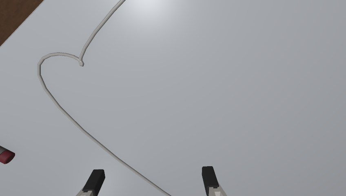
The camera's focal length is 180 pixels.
> Depth of point (245, 192) from the viewer, in cm? Just the number.
23.8
> Depth of point (82, 30) from the viewer, in cm? Just the number.
18.5
> Depth of point (259, 158) from the viewer, in cm? Just the number.
21.9
> Depth of point (17, 195) from the viewer, in cm? Just the number.
27.2
> Depth of point (144, 106) from the viewer, in cm? Just the number.
20.8
